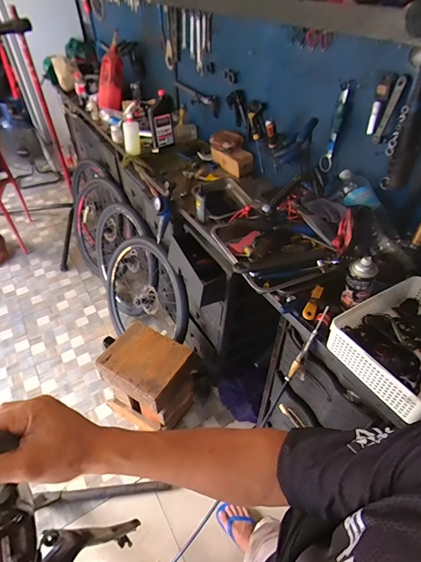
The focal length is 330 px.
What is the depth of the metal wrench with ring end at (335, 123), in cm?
102.6
